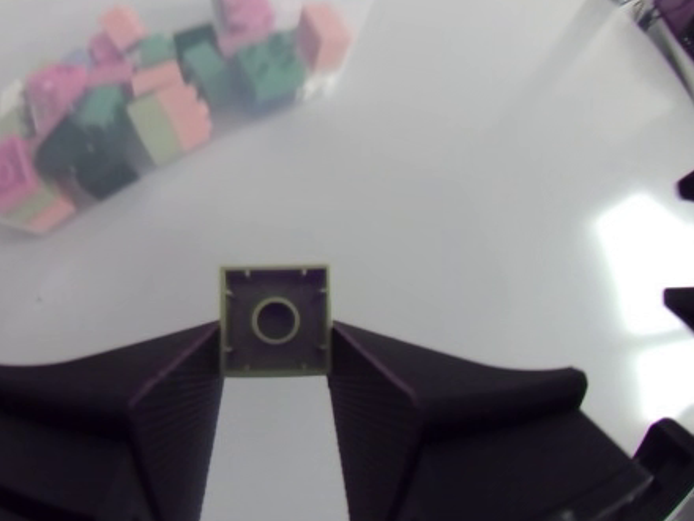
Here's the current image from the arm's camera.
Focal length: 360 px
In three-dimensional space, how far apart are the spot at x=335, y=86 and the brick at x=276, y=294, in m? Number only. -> 0.180
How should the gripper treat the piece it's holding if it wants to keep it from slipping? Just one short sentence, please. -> Keep a steady, moderate squeeze on its two opposite sides.
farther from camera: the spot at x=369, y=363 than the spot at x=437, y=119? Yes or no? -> no
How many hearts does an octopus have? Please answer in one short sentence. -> An octopus has three hearts.
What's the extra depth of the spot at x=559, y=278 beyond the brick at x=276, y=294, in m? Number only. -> 0.128
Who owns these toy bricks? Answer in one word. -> Unknown
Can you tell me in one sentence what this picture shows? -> A dark two-fingered gripper holds a small square toy brick with its hollow underside facing the camera, above a shiny pale surface with a heap of pink and green bricks at the upper left.
